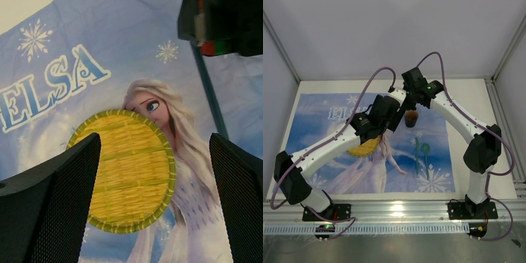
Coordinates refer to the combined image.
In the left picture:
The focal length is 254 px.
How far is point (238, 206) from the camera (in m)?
0.10
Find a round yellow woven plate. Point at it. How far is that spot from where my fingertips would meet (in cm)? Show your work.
Where the fingertips would meet: pixel (154, 140), depth ~ 14.9 cm
Round yellow woven plate: pixel (128, 173), depth ~ 37.5 cm
Forward = object depth - fingertip depth = 37.5 - 14.9 = 22.6 cm
Right of the fingertips ~ -4.3 cm
Down from the fingertips ~ 7.6 cm
Total distance = sqrt(forward**2 + right**2 + down**2) = sqrt(22.6**2 + (-4.3)**2 + 7.6**2) = 24.2 cm
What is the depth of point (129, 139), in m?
0.37
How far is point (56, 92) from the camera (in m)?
0.42
